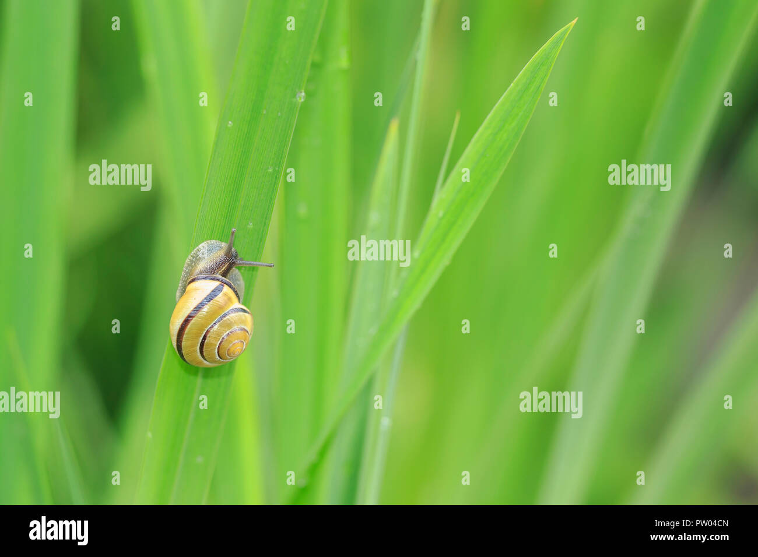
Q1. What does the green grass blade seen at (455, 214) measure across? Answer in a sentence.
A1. From the image, the width of the green grass blade seen at (455, 214) is estimated at 1.0 cm.

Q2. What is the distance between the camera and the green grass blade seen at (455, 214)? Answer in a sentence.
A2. The camera sees the green grass blade seen at (455, 214) at a depth of 14.3 cm.

